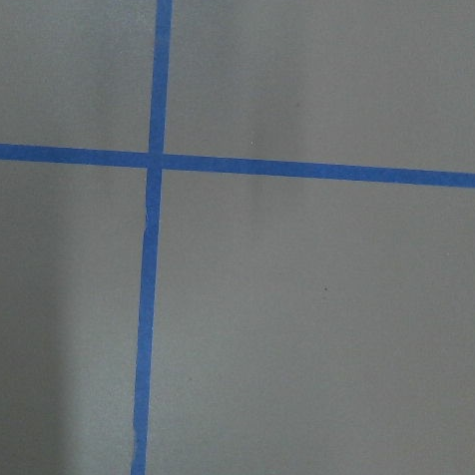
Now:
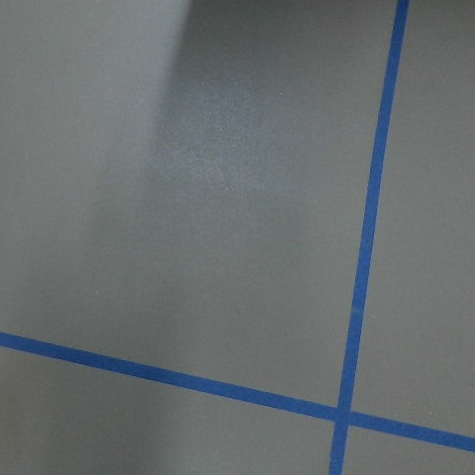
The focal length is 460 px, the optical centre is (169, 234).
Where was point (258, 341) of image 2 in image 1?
[50, 92]
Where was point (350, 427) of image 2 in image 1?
[164, 171]
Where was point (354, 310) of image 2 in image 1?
[158, 40]
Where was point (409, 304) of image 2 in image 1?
[222, 24]
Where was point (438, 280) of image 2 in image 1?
out of view
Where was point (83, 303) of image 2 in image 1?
out of view
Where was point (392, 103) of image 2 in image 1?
out of view
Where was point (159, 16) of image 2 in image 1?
out of view
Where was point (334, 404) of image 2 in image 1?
[144, 149]
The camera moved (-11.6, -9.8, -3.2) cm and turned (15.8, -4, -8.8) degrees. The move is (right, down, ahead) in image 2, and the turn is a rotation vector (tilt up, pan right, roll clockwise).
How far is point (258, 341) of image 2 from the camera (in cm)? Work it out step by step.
In image 1: (50, 92)
Lens distortion: small
Without the rotation = (50, 92) rotated by (-15.8, 4, 8.8) degrees = (101, 211)
Parallax in x = 101 − 258 = -157 px
Pixels from centre = 101 − 169 = -68 px
Depth = (focal length × move right − pixels from centre × move ahead) ÷ parallax = (460 × (-11.6) − (-68) × (-3.2)) ÷ (-157) = (-5336 − 217.6) ÷ (-157) = -5553.6 ÷ (-157) = 35.4 cm
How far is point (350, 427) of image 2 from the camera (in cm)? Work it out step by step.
In image 1: (164, 171)
Lens distortion: small
Without the rotation = (164, 171) rotated by (-15.8, 4, 8.8) degrees = (196, 301)
Parallax in x = 196 − 350 = -154 px
Pixels from centre = 196 − 169 = 27 px
Depth = (focal length × move right − pixels from centre × move ahead) ÷ parallax = (460 × (-11.6) − 27 × (-3.2)) ÷ (-154) = (-5336 − (-86.4)) ÷ (-154) = -5249.6 ÷ (-154) = 34.1 cm
